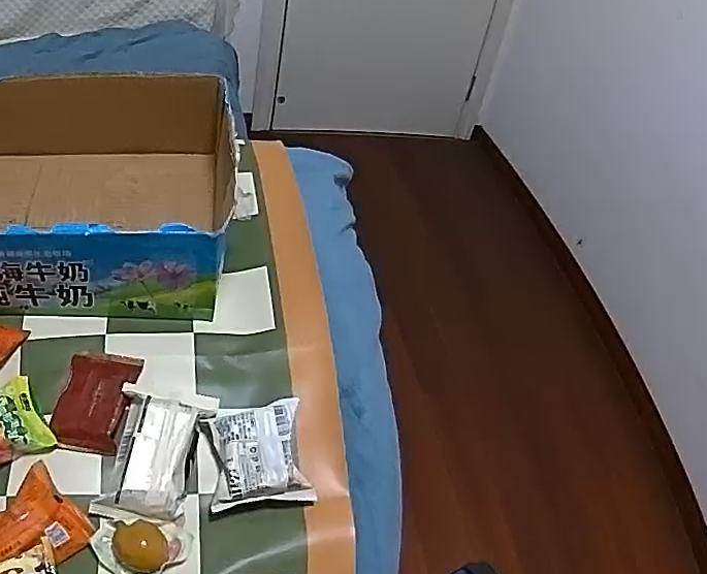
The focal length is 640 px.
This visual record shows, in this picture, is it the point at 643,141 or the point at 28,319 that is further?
the point at 643,141

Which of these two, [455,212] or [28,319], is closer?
[28,319]

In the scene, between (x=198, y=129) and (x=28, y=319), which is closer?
(x=28, y=319)

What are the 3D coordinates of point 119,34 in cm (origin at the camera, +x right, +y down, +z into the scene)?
(-59.5, -71.7, 158.3)

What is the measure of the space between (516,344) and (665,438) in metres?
0.512

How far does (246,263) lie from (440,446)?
1008 millimetres

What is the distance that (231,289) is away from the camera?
0.560m

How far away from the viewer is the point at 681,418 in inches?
61.43

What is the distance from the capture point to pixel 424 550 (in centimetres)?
127.8

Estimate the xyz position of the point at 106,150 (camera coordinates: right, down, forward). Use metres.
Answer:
(-0.259, -0.155, 0.649)

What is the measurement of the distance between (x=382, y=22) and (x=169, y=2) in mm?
693

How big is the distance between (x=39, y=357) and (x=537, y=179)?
6.367ft

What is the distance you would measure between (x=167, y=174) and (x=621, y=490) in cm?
140.5

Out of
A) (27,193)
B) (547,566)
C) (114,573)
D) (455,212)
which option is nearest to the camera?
(114,573)

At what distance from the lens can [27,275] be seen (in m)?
0.459

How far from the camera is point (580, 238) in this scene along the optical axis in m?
1.961

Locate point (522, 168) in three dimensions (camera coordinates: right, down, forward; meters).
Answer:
(0.616, -0.425, 2.203)

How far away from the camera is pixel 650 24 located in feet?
4.934

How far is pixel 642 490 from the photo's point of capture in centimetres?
153.7

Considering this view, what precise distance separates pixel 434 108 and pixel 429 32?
324 mm

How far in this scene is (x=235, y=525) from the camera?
44.0cm

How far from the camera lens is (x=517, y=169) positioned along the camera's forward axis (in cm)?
223.2

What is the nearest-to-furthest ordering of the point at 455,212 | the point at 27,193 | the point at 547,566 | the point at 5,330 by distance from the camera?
the point at 5,330 < the point at 27,193 < the point at 547,566 < the point at 455,212
